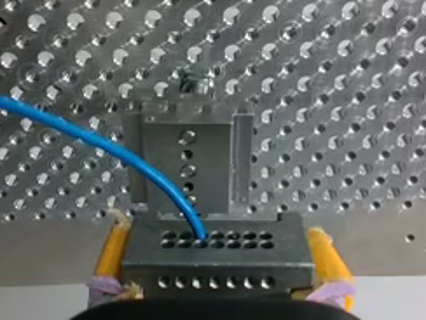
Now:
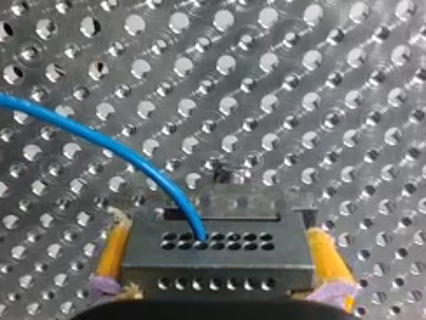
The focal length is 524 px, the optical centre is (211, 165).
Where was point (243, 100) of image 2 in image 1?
[207, 12]
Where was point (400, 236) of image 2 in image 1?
[350, 141]
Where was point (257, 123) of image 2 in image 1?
[219, 34]
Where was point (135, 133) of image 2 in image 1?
[104, 43]
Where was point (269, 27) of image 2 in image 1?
out of view
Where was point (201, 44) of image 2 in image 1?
out of view
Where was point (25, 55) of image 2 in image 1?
out of view
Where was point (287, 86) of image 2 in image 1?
out of view
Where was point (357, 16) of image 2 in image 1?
out of view
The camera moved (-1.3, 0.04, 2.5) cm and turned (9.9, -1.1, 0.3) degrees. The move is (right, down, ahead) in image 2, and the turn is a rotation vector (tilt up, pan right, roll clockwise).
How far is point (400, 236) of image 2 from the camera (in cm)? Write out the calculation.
In image 1: (350, 141)
Lens distortion: small
Without the rotation = (350, 141) rotated by (-9.9, 1.1, -0.3) degrees = (362, 231)
Parallax in x = 362 - 400 = -38 px
Pixels from centre = 362 - 211 = 151 px
Depth = (focal length · move right - pixels from centre · move ahead) / parallax = (524 · (-1.3) - 151 · 2.5) / (-38) = (-681.2 - 377.5) / (-38) = -1058.7 / (-38) = 27.9 cm
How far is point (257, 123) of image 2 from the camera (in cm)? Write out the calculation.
In image 1: (219, 34)
Lens distortion: small
Without the rotation = (219, 34) rotated by (-9.9, 1.1, -0.3) degrees = (228, 127)
Parallax in x = 228 - 257 = -29 px
Pixels from centre = 228 - 211 = 17 px
Depth = (focal length · move right - pixels from centre · move ahead) / parallax = (524 · (-1.3) - 17 · 2.5) / (-29) = (-681.2 - 42.5) / (-29) = -723.7 / (-29) = 25.0 cm
